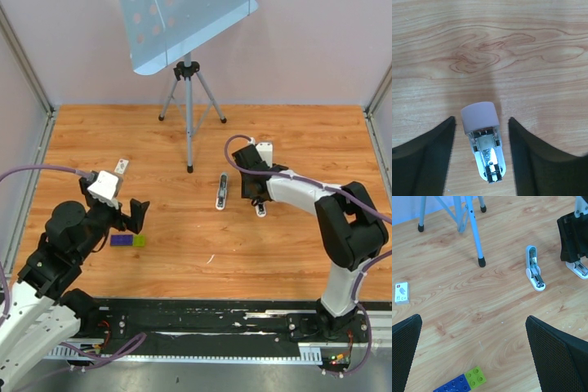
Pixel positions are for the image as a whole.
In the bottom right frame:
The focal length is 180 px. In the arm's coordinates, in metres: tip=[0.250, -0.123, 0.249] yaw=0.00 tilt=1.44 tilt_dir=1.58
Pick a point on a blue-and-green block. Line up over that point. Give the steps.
Blue-and-green block: pixel (461, 384)
Going straight down, the gripper lands at: (481, 369)
Offset right in the image ≈ -0.037 m
Offset up in the image ≈ -0.028 m
Image right, in the arm's axes = (cos(yaw), sin(yaw)) = (cos(0.00), sin(0.00)) = (1.000, 0.000)
Image up, in the arm's axes = (-sin(yaw), cos(yaw)) = (0.000, 1.000)
Move = offset right × image right + offset up × image up = -0.037 × (1.000, 0.000) + (-0.028) × (0.000, 1.000) = (-0.037, -0.028) m
Goal = tip + move = (0.250, -0.123) + (-0.037, -0.028) = (0.213, -0.151) m
Length of the move = √((-0.037)² + (-0.028)²) = 0.046 m
Lined up to begin with (within 0.02 m)? 0.046 ≥ 0.02, so no
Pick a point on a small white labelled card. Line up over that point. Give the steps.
Small white labelled card: pixel (401, 292)
Going straight down, the gripper lands at: (481, 369)
Offset right in the image ≈ -0.197 m
Offset up in the image ≈ 0.172 m
Image right, in the arm's axes = (cos(yaw), sin(yaw)) = (cos(0.00), sin(0.00)) = (1.000, 0.000)
Image up, in the arm's axes = (-sin(yaw), cos(yaw)) = (0.000, 1.000)
Move = offset right × image right + offset up × image up = -0.197 × (1.000, 0.000) + 0.172 × (0.000, 1.000) = (-0.197, 0.172) m
Goal = tip + move = (0.250, -0.123) + (-0.197, 0.172) = (0.053, 0.049) m
Length of the move = √((-0.197)² + 0.172²) = 0.262 m
Lined up to begin with (within 0.02 m)? 0.262 ≥ 0.02, so no
